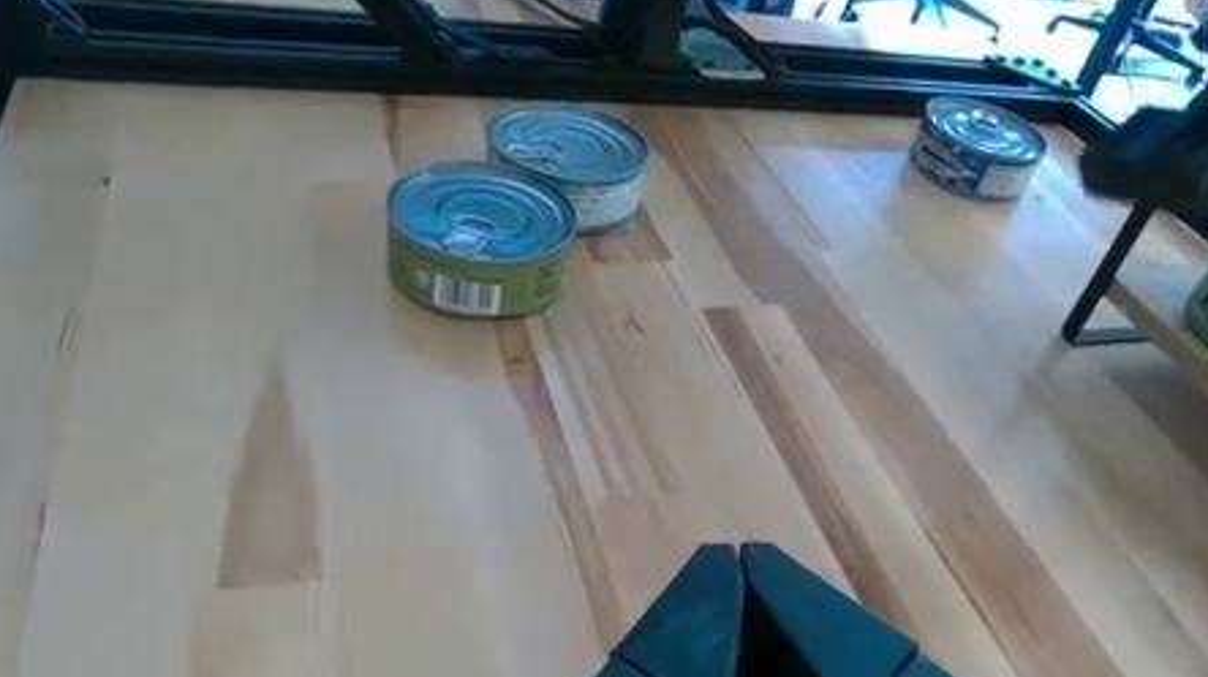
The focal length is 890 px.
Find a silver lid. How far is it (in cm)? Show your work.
Pixel: (469, 207)
Edges: (391, 195), (573, 228)
Span in pixels = sqrt((573 - 391)^2 + (228 - 195)^2) = 185 px
Actual span: about 8.2 cm
Distance = focal length * actual span / span in pixels = 890 * 8.2 / 185 = 39.4 cm
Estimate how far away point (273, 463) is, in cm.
31.4
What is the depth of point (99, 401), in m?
0.319
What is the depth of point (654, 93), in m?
0.589
